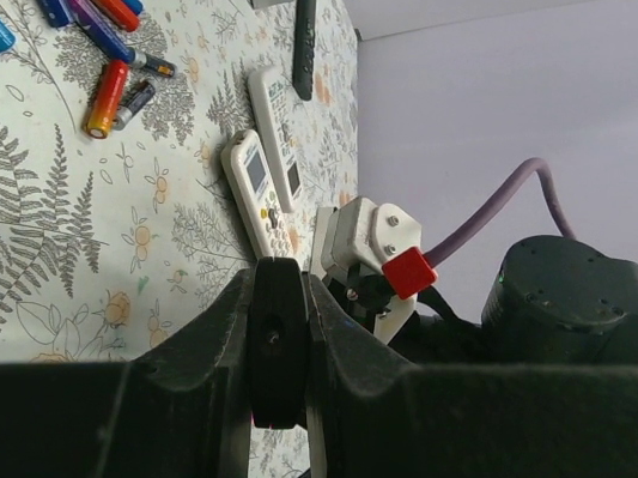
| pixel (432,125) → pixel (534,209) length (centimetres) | 23.1 |
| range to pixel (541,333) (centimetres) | 22.7 |
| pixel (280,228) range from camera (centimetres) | 40.2 |
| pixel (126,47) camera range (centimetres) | 23.3 |
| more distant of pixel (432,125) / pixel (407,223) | pixel (432,125) |
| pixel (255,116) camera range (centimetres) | 40.2 |
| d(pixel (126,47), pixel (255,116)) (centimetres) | 17.5 |
